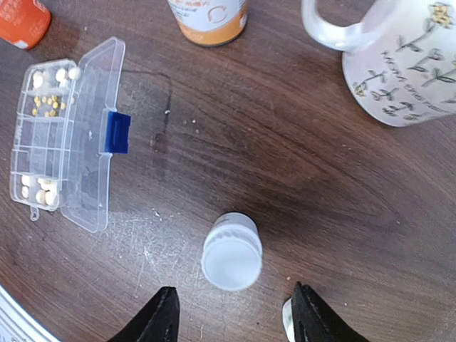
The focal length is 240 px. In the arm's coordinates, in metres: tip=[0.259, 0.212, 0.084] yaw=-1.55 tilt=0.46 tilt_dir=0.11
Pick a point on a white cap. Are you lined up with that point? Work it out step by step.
White cap: at (231, 261)
Spot straight below the gripper: (236, 283)
Error right in the picture ≈ -0.003 m
Error up in the picture ≈ 0.012 m
Picture right, in the arm's axes = (cos(yaw), sin(yaw)) = (cos(-1.55), sin(-1.55)) = (0.021, -1.000)
Picture up, in the arm's axes = (-sin(yaw), cos(yaw)) = (1.000, 0.021)
Move = error right × picture right + error up × picture up = -0.003 × (0.021, -1.000) + 0.012 × (1.000, 0.021) = (0.012, 0.003) m
Goal = tip + move = (0.259, 0.212) + (0.012, 0.003) = (0.271, 0.215) m
Distance to move = √(0.012² + 0.003²) = 0.012 m
Lined up (within 0.02 m)? 0.012 < 0.02, so yes
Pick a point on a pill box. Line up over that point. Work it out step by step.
Pill box: at (60, 156)
Spot straight below the gripper: (236, 283)
Error right in the picture ≈ -0.142 m
Error up in the picture ≈ 0.072 m
Picture right, in the arm's axes = (cos(yaw), sin(yaw)) = (cos(-1.55), sin(-1.55)) = (0.021, -1.000)
Picture up, in the arm's axes = (-sin(yaw), cos(yaw)) = (1.000, 0.021)
Move = error right × picture right + error up × picture up = -0.142 × (0.021, -1.000) + 0.072 × (1.000, 0.021) = (0.069, 0.144) m
Goal = tip + move = (0.259, 0.212) + (0.069, 0.144) = (0.328, 0.356) m
Distance to move = √(0.069² + 0.144²) = 0.160 m
Lined up to begin with (within 0.02 m)? 0.160 ≥ 0.02, so no
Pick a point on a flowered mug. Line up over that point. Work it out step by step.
Flowered mug: at (400, 57)
Spot straight below the gripper: (236, 283)
Error right in the picture ≈ 0.086 m
Error up in the picture ≈ 0.109 m
Picture right, in the arm's axes = (cos(yaw), sin(yaw)) = (cos(-1.55), sin(-1.55)) = (0.021, -1.000)
Picture up, in the arm's axes = (-sin(yaw), cos(yaw)) = (1.000, 0.021)
Move = error right × picture right + error up × picture up = 0.086 × (0.021, -1.000) + 0.109 × (1.000, 0.021) = (0.111, -0.084) m
Goal = tip + move = (0.259, 0.212) + (0.111, -0.084) = (0.370, 0.128) m
Distance to move = √(0.111² + (-0.084)²) = 0.139 m
Lined up to begin with (within 0.02 m)? 0.139 ≥ 0.02, so no
